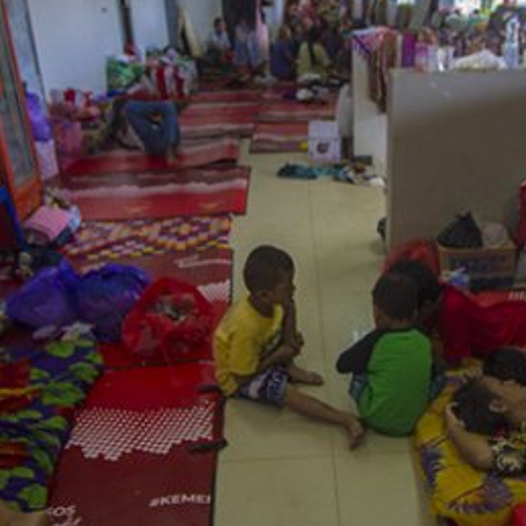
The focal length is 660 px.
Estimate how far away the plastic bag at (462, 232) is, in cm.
374.7
